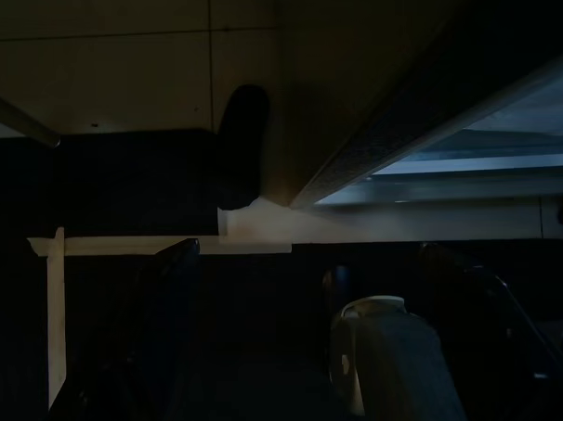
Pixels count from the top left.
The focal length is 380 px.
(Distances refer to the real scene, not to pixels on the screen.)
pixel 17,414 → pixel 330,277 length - 22.3 in.
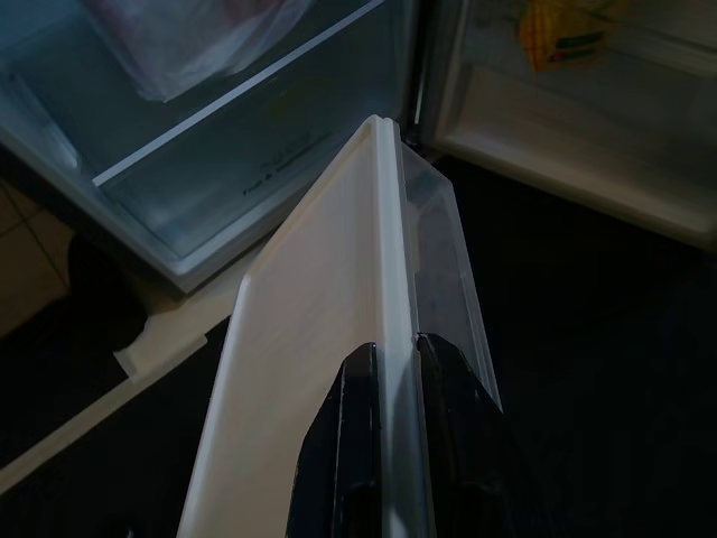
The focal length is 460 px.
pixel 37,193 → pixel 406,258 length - 16.0 in.
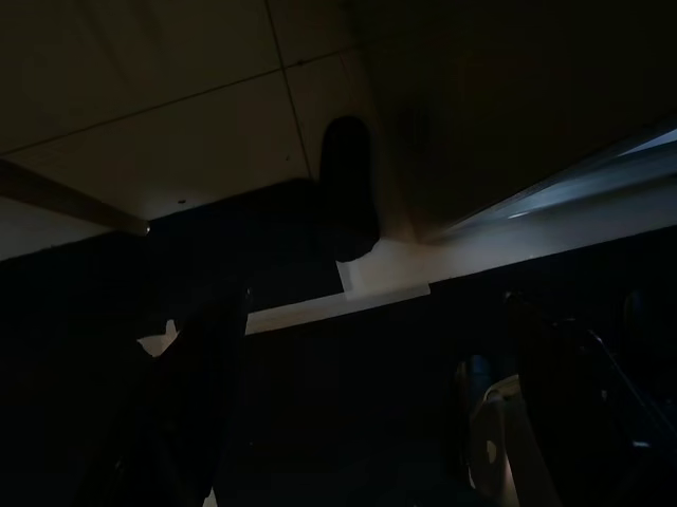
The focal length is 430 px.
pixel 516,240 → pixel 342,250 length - 9.8 in.
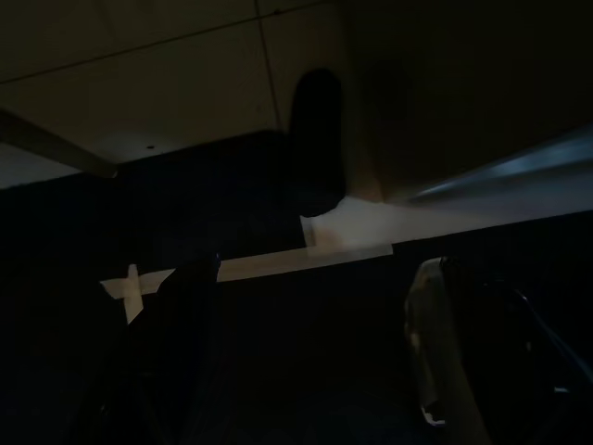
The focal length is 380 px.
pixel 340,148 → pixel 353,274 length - 7.2 in.
